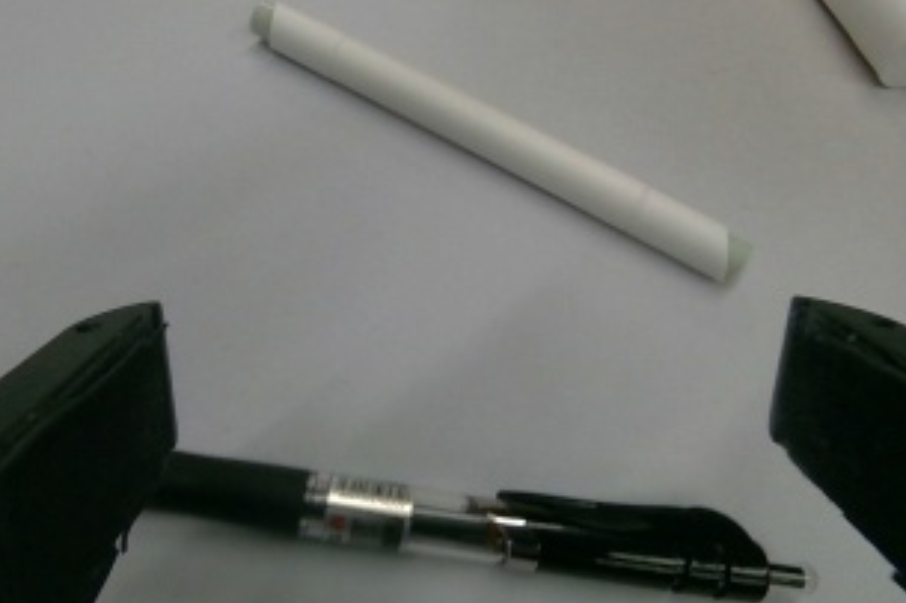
How wide should I open the fingers to get around the thin white stick at [586, 182] in centimetres?
1.2

What does the thin white stick at [586, 182] measure lengthwise in centimetres?
14.3

Is it the thin white stick at [586, 182] or the black pen that's farther from the camera?
thin white stick

